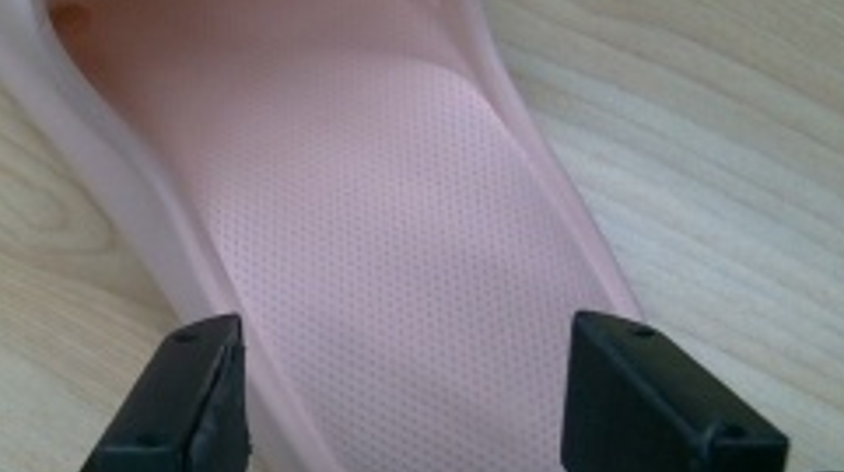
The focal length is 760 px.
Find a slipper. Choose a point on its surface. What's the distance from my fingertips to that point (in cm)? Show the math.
Where the fingertips would meet: at (405, 362), depth ≈ 11.2 cm
Slipper: at (236, 43), depth ≈ 18.4 cm
Forward = object depth − fingertip depth = 18.4 − 11.2 = 7.2 cm
Right of the fingertips ≈ -3.5 cm
Down from the fingertips ≈ -7.3 cm
Distance = √(forward² + right² + down²) = √(7.2² + (-3.5)² + (-7.3)²) = 10.8 cm
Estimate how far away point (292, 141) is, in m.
0.17
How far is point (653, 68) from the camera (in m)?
0.20
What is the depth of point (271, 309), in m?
0.16
